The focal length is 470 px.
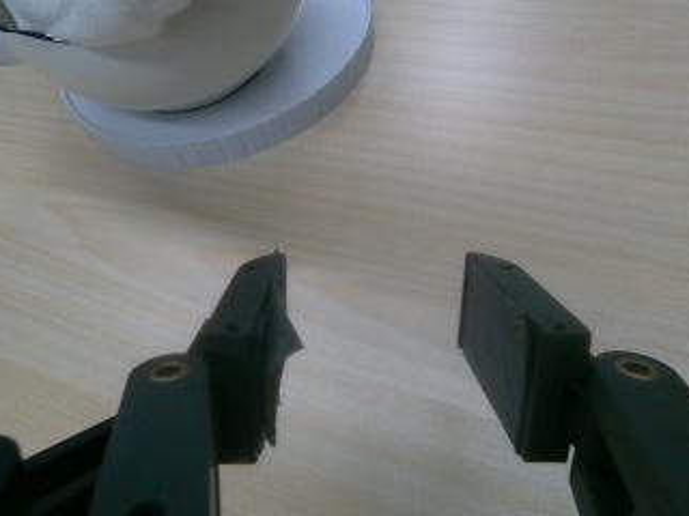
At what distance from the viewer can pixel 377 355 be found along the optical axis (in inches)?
6.27

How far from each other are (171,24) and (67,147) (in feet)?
0.39

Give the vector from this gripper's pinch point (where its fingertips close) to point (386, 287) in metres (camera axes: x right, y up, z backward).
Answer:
(0.009, -0.004, -0.059)

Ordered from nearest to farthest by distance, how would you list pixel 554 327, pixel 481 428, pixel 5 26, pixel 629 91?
1. pixel 554 327
2. pixel 481 428
3. pixel 5 26
4. pixel 629 91

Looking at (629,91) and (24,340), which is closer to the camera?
(24,340)

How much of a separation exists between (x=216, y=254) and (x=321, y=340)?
0.192ft

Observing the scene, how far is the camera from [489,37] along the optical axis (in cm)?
23.3

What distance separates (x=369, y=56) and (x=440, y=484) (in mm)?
192

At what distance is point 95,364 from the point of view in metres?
0.17

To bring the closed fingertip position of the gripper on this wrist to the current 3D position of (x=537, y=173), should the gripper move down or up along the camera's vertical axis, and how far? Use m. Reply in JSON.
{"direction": "up", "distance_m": 0.040}

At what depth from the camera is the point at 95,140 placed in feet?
0.74

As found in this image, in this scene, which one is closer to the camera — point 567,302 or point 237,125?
point 567,302

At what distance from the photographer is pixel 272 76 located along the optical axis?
0.22 m

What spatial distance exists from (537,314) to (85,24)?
151mm

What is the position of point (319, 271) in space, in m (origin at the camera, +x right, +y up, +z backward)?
(-0.010, -0.005, -0.179)

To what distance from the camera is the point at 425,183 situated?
0.19m

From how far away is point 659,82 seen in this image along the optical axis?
204 mm

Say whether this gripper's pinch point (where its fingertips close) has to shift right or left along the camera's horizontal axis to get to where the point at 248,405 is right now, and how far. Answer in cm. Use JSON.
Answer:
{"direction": "left", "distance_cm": 2.1}

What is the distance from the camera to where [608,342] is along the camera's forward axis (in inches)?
6.01

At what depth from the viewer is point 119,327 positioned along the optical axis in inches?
6.97

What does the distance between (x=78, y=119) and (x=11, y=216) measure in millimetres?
55

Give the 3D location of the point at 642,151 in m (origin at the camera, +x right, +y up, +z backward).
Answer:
(0.118, 0.042, -0.188)

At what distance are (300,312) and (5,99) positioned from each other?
22.7 cm

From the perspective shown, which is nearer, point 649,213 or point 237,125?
point 649,213

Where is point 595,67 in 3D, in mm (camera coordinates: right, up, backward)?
(113, 86, -213)

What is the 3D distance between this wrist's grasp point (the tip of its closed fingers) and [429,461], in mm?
65

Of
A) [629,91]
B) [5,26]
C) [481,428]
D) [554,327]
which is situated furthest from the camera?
[629,91]
